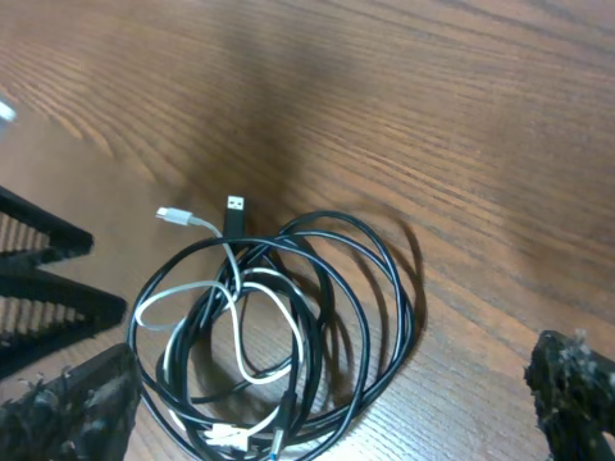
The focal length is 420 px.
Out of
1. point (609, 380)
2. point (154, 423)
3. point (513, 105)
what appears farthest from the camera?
point (154, 423)

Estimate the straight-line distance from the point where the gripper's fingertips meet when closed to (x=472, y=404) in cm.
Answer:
16.7

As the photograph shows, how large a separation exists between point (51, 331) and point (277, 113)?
8.72 inches

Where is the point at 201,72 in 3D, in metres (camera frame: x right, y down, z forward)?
(-0.100, -0.150, 0.395)

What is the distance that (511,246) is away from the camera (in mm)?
236

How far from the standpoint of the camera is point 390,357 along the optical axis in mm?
249

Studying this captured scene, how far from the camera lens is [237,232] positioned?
313mm

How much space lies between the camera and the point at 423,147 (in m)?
0.277

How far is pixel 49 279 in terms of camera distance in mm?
193

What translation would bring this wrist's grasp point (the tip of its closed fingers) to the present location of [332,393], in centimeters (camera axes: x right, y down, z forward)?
(1.3, 6.7, 16.3)

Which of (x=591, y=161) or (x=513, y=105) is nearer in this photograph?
(x=591, y=161)

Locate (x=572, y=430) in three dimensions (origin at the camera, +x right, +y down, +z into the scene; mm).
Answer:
(53, 40, 81)

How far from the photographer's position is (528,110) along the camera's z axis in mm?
254

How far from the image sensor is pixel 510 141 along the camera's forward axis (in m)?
0.253

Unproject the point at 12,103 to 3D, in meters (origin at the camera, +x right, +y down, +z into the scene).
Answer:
(-0.374, -0.162, 0.535)

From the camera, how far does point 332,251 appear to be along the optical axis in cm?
28.5

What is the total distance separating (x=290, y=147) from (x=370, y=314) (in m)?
0.144

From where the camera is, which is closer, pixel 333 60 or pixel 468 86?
pixel 468 86

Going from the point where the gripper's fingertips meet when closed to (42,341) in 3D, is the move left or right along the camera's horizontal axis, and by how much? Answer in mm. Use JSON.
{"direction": "left", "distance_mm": 130}

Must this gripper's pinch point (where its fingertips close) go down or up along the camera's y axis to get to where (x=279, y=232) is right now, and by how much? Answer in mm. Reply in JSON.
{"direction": "up", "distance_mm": 33}

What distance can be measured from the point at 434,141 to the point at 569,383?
0.218m

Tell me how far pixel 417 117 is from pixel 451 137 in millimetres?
30

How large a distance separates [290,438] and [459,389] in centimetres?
9.9

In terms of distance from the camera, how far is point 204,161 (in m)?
0.360

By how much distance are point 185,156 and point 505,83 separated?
0.262m

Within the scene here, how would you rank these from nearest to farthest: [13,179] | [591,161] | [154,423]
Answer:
[591,161] < [154,423] < [13,179]

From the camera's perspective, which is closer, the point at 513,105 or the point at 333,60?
the point at 513,105
